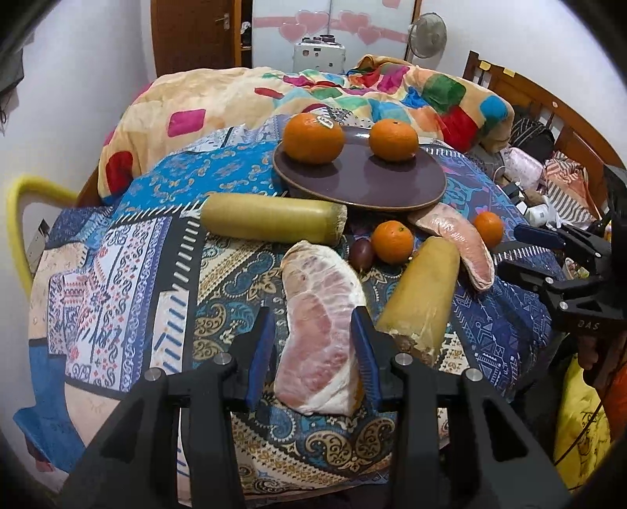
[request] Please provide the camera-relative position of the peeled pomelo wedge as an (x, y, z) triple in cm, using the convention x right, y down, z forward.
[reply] (0.3, 3.8, 12.2)
